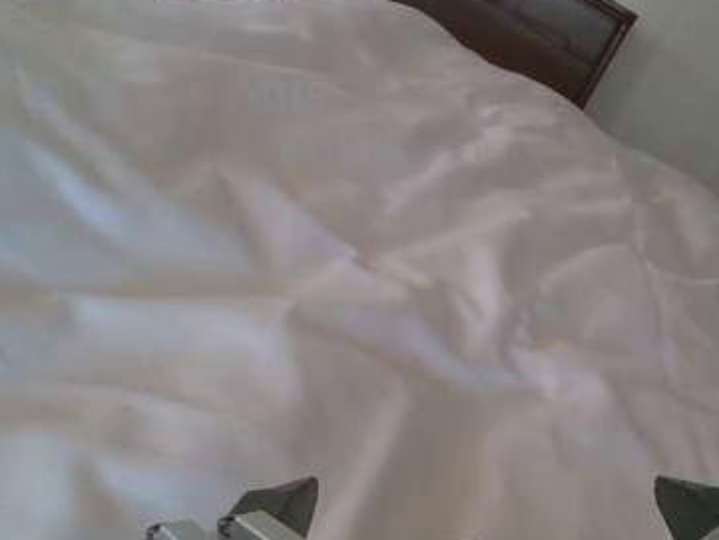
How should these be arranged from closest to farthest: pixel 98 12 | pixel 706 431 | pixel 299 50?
pixel 706 431, pixel 98 12, pixel 299 50

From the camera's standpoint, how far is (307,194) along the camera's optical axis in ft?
1.527

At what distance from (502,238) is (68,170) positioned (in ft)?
0.940

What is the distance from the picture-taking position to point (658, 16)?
124.84 inches

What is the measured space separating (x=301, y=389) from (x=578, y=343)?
212mm

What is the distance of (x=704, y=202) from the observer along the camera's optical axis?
3.990 ft

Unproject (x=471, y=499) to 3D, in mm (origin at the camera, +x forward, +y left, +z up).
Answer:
(268, -39, -80)

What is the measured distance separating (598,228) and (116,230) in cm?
47.3

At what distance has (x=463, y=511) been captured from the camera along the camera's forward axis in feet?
0.858

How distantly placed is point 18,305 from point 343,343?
0.374ft

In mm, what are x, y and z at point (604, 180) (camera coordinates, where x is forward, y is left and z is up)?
(892, -283, 104)

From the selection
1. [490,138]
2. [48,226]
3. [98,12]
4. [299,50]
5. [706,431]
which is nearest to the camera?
[48,226]

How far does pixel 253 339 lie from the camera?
0.290 meters

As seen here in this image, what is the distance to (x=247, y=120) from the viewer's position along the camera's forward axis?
0.502 m

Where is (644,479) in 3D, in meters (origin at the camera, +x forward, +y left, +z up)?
(0.328, -0.124, -0.091)

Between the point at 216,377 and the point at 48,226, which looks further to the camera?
the point at 48,226

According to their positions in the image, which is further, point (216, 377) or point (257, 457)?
point (216, 377)

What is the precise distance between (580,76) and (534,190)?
7.649ft

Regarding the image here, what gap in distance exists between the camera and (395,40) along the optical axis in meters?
1.181

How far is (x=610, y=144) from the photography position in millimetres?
1247

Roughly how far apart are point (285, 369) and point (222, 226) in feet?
0.375

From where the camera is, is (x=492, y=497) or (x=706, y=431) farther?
(x=706, y=431)

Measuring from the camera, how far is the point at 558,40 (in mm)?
2847
